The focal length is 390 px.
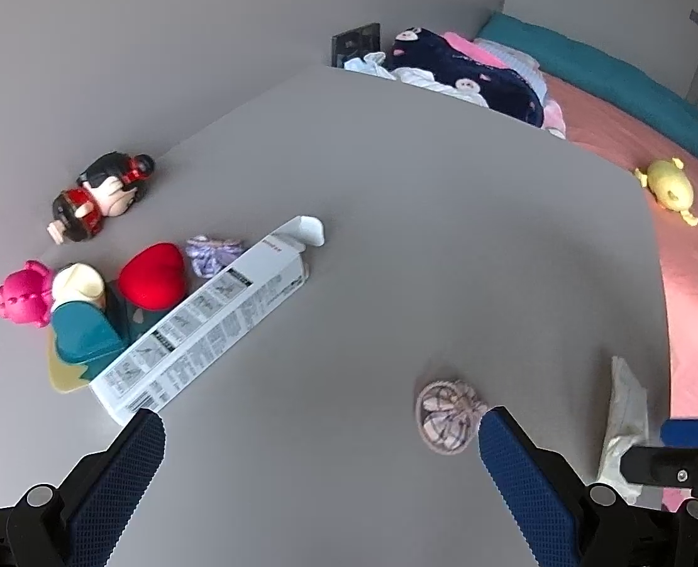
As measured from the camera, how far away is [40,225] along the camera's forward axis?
246 millimetres

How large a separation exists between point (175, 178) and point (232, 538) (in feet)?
0.964

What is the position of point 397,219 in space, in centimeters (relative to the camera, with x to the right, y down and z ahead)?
(3.7, -5.0, 29.6)

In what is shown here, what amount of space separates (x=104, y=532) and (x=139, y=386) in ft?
0.389

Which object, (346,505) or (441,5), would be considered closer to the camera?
(346,505)

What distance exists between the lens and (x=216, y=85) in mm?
372

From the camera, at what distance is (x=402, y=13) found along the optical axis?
705mm

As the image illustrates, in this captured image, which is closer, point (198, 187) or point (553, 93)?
point (198, 187)

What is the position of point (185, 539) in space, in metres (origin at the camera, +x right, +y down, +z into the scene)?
(-0.077, 0.121, 0.144)

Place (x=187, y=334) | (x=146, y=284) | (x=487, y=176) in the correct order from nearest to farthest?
(x=187, y=334) < (x=146, y=284) < (x=487, y=176)

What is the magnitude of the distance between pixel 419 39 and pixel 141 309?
2.205 ft

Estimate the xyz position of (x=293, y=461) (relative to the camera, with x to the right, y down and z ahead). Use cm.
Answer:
(-2.7, 8.7, 17.6)

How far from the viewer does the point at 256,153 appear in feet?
1.143

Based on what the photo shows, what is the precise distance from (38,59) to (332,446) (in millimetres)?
335

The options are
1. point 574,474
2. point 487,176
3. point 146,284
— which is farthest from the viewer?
point 487,176

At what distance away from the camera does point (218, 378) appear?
0.661 feet

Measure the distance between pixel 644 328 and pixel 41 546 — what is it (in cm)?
35.8

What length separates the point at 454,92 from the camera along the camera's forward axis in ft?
1.751

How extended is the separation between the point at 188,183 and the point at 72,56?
0.160 metres

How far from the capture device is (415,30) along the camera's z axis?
2.022 feet

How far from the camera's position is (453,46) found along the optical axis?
0.633m

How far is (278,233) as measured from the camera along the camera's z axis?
242 mm

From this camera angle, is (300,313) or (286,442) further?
(300,313)
